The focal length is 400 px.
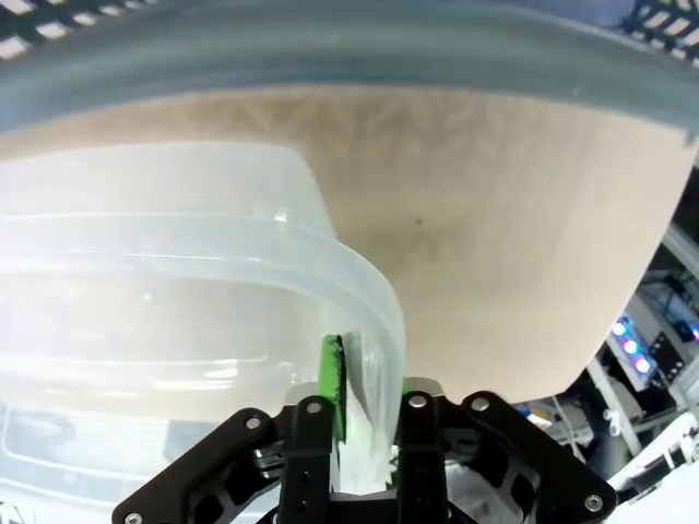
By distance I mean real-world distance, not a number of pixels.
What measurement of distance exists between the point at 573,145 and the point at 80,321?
27.7 cm

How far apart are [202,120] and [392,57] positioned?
75 mm

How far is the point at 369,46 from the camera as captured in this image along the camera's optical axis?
0.418 feet

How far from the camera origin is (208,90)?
0.426 feet

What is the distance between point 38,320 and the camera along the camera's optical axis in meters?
0.186

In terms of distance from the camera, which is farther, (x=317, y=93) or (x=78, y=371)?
(x=78, y=371)

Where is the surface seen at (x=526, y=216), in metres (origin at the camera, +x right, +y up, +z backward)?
(0.089, 0.027, -0.184)

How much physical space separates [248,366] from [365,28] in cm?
17.7

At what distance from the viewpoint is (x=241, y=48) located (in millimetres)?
122

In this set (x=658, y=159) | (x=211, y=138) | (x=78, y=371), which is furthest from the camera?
(x=78, y=371)

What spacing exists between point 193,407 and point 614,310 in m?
0.299

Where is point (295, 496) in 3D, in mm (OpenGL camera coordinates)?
(-12, -49, -75)

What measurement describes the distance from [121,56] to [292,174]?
0.278 feet

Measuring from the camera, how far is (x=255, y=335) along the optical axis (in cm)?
20.0

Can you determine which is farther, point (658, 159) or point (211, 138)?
point (658, 159)

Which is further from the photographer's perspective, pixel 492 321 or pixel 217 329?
pixel 492 321

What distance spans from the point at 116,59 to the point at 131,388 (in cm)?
19.0

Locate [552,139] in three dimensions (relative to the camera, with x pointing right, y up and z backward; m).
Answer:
(0.092, 0.060, -0.158)

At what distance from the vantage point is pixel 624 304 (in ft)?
0.790

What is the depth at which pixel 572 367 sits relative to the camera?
0.283 metres

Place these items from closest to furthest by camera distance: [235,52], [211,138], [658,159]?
[235,52] → [211,138] → [658,159]

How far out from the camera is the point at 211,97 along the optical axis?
0.132 metres

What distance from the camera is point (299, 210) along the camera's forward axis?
0.167m
